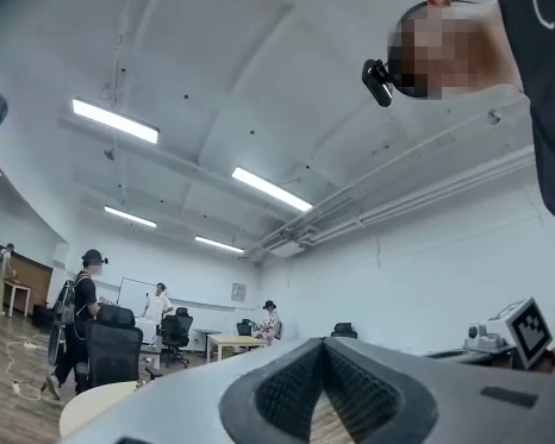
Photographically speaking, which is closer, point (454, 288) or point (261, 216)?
point (454, 288)

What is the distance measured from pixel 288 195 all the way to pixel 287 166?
90.9cm

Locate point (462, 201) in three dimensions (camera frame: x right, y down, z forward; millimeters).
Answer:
(2770, -433, 1871)

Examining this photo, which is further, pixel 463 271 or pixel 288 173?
pixel 288 173

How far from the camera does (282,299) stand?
464.8 centimetres

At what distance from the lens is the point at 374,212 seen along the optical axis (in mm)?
2572

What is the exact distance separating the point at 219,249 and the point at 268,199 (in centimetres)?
276.3

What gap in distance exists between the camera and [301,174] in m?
3.401

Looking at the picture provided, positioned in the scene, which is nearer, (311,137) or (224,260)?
(311,137)

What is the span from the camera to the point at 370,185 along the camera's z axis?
3.065m

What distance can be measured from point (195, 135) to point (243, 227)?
9.021ft

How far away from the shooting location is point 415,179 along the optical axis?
2694 millimetres

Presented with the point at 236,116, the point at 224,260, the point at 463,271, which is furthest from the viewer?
the point at 224,260

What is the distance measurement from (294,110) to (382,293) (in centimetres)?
320.6

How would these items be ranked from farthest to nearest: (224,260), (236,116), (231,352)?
(224,260) → (231,352) → (236,116)

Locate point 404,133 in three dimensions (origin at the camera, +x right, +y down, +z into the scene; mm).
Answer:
(1916, -1494, 2311)

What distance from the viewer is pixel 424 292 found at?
6.391 feet

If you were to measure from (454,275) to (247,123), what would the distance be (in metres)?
3.802

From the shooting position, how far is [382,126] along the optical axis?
7.670 ft

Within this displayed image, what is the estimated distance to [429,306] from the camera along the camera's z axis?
1812 millimetres

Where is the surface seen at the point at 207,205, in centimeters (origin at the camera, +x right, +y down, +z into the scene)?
(-165.4, -41.1, 433.7)

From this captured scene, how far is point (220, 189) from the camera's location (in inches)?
138.63

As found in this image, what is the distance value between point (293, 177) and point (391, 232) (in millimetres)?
2107
